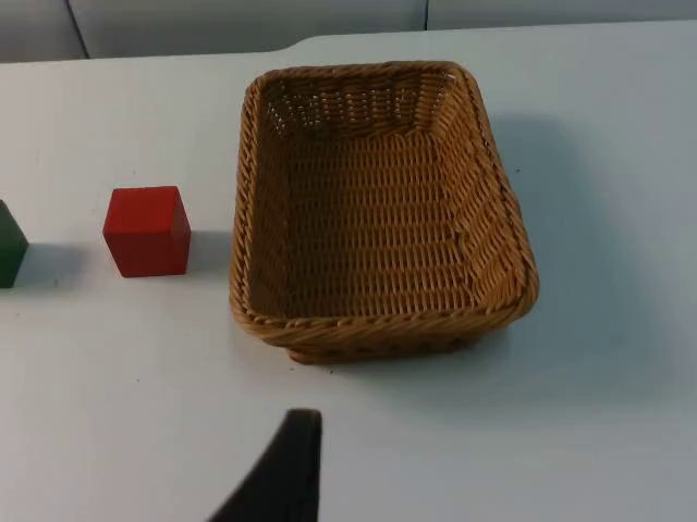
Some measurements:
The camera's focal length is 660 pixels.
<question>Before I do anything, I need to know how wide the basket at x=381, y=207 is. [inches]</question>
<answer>7.9 in</answer>
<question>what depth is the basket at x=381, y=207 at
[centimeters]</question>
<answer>55.7 cm</answer>
